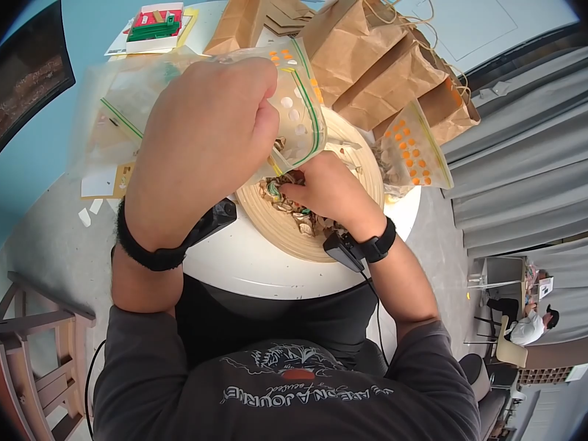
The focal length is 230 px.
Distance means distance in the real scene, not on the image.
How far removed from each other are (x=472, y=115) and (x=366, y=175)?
1.031 ft

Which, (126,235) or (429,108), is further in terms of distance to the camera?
(429,108)

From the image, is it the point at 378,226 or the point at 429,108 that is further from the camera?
the point at 429,108

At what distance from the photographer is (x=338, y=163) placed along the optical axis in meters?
0.273

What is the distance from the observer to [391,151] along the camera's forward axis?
428 mm

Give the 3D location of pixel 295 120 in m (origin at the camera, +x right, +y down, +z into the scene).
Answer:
(0.002, -0.125, 0.263)

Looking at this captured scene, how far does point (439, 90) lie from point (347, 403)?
544mm

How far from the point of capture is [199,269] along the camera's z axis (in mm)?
293

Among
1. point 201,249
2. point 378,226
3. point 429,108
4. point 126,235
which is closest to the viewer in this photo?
point 126,235

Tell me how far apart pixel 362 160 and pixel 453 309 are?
6.807 feet

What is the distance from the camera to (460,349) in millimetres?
1610

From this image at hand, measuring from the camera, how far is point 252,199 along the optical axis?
0.312 meters

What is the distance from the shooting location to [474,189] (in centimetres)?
152.4

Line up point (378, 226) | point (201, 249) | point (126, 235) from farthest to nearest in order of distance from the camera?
point (201, 249) → point (378, 226) → point (126, 235)

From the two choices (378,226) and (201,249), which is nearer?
(378,226)

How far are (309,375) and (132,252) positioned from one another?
276mm

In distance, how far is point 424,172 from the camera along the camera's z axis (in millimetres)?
369

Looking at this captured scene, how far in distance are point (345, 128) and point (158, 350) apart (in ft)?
1.564

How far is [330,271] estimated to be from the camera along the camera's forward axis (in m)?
0.386

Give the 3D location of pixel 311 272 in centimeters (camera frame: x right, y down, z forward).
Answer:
(2.9, 8.7, 36.9)

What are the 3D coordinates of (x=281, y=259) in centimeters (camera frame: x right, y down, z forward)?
(-2.0, 6.1, 35.1)

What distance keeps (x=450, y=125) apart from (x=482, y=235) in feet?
7.001

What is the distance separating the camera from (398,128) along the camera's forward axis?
385 mm
